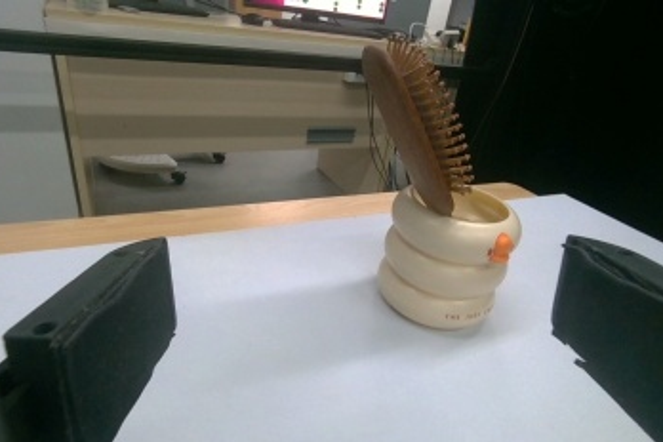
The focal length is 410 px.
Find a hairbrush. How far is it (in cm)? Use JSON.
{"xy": [408, 90], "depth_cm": 25.4}
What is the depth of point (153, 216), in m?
0.48
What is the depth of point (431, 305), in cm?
33.0
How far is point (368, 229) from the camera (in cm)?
48.4
